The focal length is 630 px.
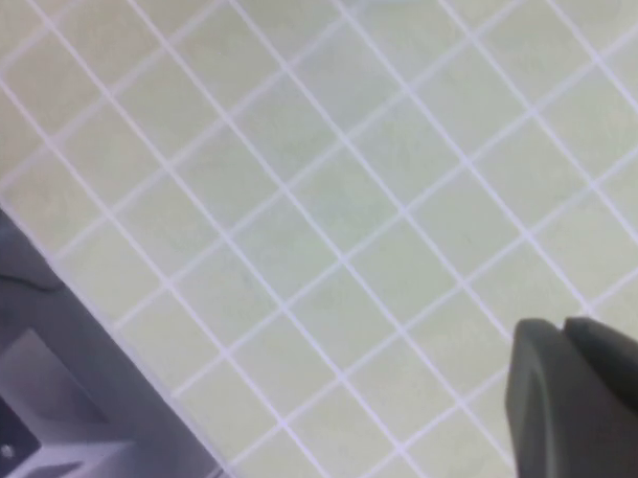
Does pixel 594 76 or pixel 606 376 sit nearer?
pixel 606 376

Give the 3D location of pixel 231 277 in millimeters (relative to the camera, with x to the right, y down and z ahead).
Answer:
(-46, 20, 332)

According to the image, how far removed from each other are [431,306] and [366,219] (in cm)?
5.6

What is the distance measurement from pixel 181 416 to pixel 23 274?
115 mm

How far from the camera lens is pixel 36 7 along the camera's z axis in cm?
33.4

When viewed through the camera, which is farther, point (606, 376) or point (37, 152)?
point (37, 152)

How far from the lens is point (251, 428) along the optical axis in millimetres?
335

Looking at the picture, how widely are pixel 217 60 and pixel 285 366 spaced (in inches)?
6.45

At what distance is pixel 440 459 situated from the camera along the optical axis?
1.077 feet

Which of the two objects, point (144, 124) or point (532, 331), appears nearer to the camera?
point (532, 331)

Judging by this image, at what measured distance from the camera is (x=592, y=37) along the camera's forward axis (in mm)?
314

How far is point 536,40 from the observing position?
316mm

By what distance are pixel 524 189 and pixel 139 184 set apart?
19.8 centimetres

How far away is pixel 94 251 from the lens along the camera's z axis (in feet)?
1.108

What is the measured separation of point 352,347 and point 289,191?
3.47 inches

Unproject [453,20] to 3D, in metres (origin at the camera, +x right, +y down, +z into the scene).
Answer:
(0.067, -0.109, 0.319)

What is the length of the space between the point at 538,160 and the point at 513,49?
0.056 m

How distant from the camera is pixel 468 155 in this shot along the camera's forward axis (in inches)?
12.63

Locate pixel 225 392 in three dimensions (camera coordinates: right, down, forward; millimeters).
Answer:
(-50, 82, 335)

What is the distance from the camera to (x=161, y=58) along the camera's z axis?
330 millimetres

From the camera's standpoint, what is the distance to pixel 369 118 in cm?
32.4
